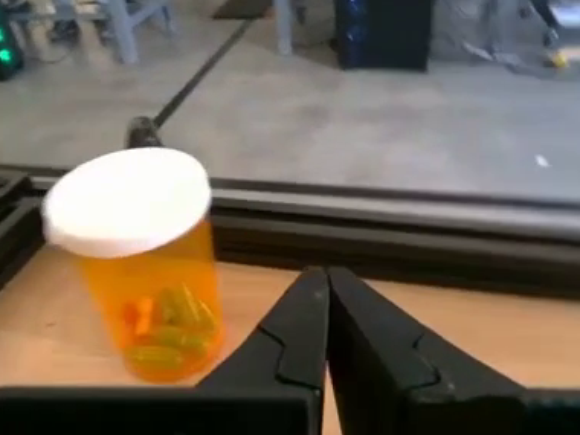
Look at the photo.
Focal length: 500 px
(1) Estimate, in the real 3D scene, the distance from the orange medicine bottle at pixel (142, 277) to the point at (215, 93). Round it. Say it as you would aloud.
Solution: Eight feet.
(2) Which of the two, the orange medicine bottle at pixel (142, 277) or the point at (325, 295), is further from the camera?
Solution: The orange medicine bottle at pixel (142, 277).
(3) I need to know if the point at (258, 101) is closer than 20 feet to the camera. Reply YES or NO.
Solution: YES.
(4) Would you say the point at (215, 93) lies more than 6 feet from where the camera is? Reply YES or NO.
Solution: YES.
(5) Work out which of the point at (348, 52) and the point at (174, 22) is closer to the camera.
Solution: The point at (348, 52).
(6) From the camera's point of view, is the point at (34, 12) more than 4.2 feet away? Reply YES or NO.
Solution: YES.
